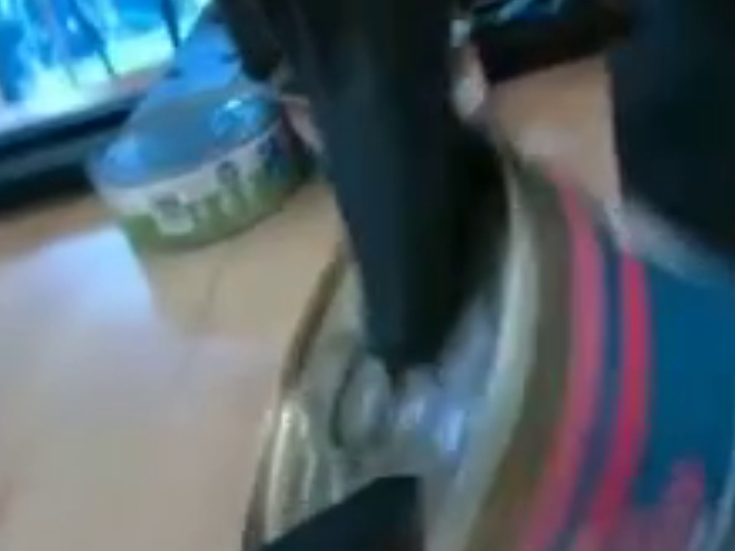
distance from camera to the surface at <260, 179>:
45 centimeters.
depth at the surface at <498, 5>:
49 centimeters.
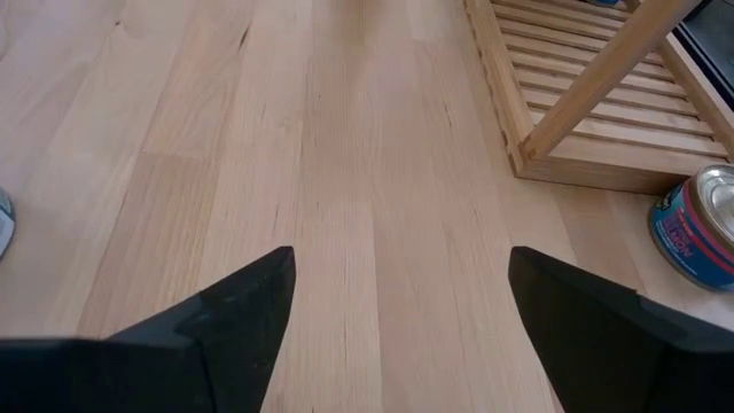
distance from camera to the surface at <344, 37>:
32 centimeters.
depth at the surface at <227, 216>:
21 centimeters.
